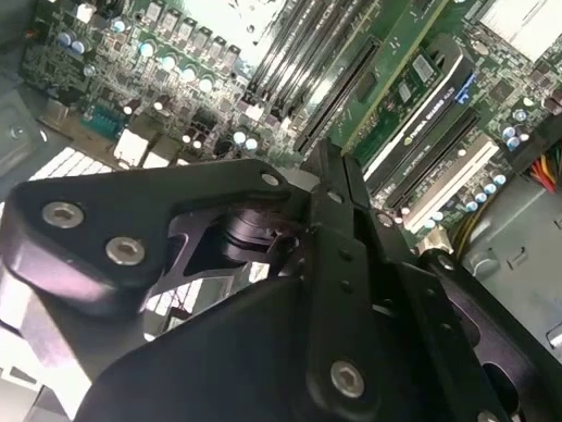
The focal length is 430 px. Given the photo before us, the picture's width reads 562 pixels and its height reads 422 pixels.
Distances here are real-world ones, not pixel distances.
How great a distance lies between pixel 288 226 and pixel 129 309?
0.055 metres

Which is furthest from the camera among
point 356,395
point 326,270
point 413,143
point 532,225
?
point 532,225

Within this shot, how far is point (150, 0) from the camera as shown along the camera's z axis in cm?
25.6

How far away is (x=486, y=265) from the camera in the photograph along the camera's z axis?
0.282 metres

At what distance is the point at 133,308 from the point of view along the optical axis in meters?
0.074

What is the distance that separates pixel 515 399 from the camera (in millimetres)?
97

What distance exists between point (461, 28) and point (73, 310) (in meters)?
0.256

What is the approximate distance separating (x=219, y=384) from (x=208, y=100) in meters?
0.249

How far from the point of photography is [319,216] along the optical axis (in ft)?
0.380

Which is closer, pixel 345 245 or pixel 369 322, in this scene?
pixel 369 322

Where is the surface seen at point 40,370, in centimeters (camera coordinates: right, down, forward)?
(-4.2, 2.8, 7.9)

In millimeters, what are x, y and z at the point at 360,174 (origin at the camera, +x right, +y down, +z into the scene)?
(29, -13, 155)

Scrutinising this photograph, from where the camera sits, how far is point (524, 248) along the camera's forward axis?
0.264 m

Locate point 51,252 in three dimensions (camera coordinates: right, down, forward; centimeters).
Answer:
(-3.6, 0.7, 7.0)

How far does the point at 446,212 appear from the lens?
318 millimetres

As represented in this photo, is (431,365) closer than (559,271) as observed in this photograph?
Yes

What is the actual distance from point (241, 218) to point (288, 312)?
3.6 cm

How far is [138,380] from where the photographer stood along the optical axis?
0.199ft

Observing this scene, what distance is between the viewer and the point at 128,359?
0.206 feet

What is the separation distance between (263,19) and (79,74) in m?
0.131

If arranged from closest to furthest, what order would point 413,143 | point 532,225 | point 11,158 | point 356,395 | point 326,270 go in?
point 356,395, point 326,270, point 413,143, point 11,158, point 532,225

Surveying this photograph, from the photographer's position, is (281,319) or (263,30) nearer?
(281,319)

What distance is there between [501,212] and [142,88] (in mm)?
262
